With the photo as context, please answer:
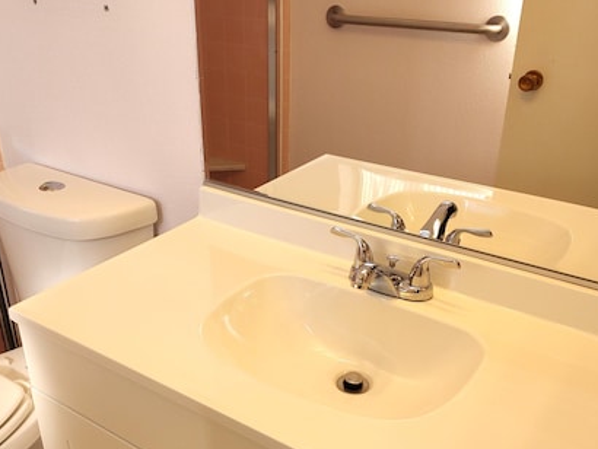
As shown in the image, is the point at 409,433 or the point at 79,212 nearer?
the point at 409,433

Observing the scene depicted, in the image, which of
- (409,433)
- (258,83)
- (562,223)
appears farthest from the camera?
(258,83)

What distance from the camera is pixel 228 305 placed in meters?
1.02

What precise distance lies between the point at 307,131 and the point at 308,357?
40 cm

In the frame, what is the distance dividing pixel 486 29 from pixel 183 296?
1.97 ft

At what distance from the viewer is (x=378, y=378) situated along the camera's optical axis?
1000mm

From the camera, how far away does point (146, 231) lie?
1.44 metres

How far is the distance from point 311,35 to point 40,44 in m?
0.71

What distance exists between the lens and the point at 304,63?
3.72ft

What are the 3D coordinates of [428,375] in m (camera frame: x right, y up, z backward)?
(0.19, -0.23, -0.96)

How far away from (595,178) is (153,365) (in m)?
0.68

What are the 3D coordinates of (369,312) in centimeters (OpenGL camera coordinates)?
(11, -14, -103)

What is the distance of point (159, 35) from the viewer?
1.27 meters

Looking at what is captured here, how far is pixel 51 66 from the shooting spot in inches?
58.1

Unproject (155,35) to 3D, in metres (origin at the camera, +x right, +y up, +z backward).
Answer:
(-0.28, 0.37, -1.28)

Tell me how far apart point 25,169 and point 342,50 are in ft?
2.99

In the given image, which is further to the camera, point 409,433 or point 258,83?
point 258,83

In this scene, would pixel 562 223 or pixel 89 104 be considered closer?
pixel 562 223

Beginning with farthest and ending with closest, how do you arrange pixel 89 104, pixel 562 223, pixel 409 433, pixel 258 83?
pixel 89 104 → pixel 258 83 → pixel 562 223 → pixel 409 433

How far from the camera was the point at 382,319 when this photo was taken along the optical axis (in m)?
1.02

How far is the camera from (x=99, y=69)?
4.59 feet

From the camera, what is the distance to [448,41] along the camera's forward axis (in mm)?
977

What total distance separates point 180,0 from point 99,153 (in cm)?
44
